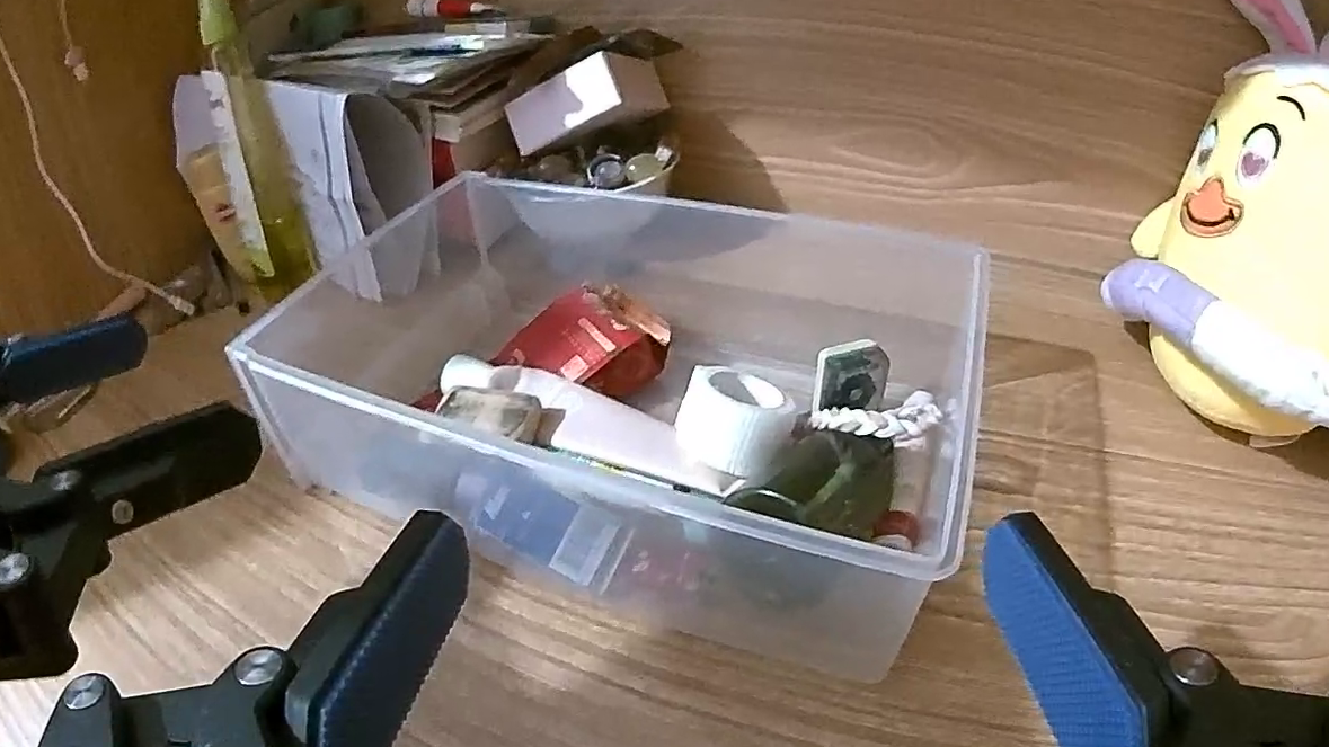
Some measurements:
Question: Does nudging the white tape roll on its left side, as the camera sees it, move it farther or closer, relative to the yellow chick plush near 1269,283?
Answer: closer

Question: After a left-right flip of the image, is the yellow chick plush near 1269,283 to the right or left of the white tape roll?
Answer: left

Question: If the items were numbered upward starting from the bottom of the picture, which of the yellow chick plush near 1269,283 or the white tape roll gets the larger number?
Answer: the yellow chick plush

